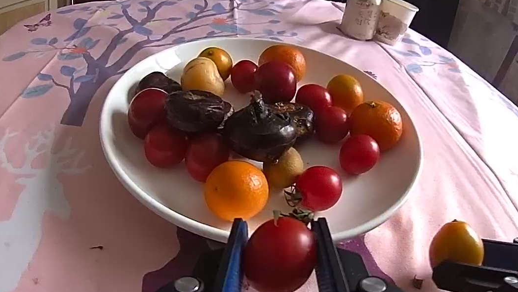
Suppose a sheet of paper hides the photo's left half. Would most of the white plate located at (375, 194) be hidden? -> no
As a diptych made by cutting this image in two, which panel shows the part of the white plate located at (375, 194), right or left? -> right
